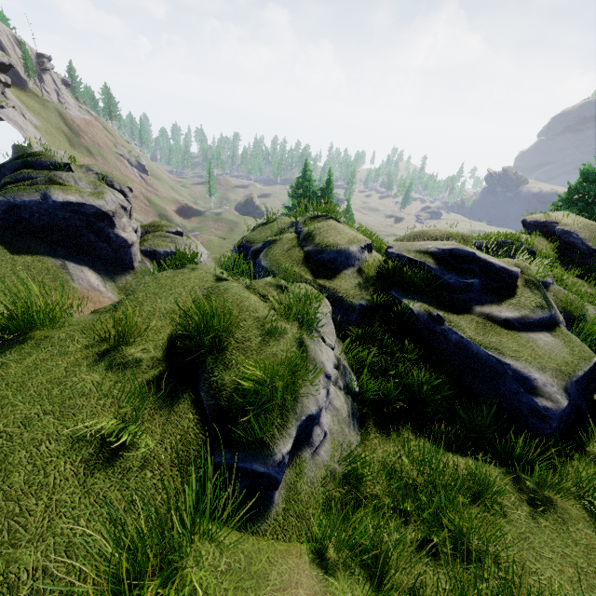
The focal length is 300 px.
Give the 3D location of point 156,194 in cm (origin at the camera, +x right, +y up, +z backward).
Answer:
(-3613, 2659, -7631)

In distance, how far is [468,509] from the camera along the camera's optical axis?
4.25 meters

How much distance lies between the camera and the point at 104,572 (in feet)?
8.14

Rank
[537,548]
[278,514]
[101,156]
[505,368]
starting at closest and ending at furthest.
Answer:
[278,514]
[537,548]
[505,368]
[101,156]

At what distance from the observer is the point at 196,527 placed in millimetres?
2994

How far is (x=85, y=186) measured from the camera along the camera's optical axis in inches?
595

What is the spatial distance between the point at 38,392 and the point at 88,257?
49.3 ft

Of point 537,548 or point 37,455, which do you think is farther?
point 537,548

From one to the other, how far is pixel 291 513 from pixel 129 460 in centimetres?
201

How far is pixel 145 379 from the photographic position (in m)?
4.00

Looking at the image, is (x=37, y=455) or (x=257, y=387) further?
(x=257, y=387)

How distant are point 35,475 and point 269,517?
237cm

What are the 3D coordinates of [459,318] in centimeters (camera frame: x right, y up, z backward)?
(397, -49, -733)

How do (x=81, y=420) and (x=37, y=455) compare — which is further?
(x=81, y=420)

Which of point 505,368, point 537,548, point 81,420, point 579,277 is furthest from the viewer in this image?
point 579,277

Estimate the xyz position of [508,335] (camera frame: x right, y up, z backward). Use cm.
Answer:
(476, -85, -673)

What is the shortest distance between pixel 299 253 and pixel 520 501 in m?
7.25

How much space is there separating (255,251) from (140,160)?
86053 mm

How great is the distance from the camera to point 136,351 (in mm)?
4297

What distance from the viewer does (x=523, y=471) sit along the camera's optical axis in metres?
5.19

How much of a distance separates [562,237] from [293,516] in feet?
75.0

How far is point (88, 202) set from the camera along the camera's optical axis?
587 inches

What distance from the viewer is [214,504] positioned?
3037mm
